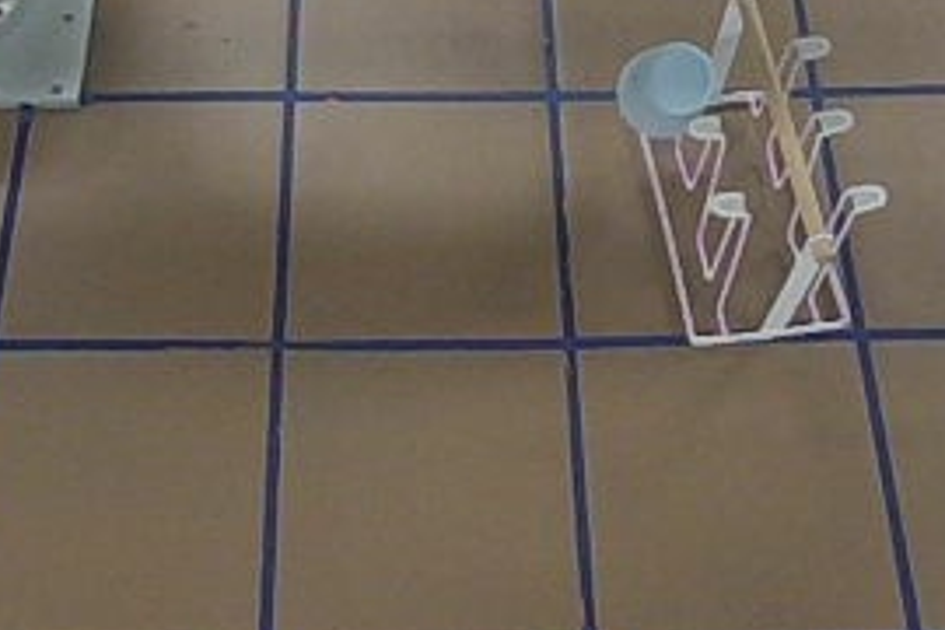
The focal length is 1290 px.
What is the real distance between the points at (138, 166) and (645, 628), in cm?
57.1
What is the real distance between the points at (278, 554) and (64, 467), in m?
0.183
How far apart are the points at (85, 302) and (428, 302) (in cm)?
28.8
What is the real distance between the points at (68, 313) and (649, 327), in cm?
48.3
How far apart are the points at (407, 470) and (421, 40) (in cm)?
40.8
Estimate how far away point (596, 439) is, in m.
1.021
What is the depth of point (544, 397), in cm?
103.6
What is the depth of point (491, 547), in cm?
98.0
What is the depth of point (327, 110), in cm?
117.1
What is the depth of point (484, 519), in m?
0.991
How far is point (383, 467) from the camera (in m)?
1.011
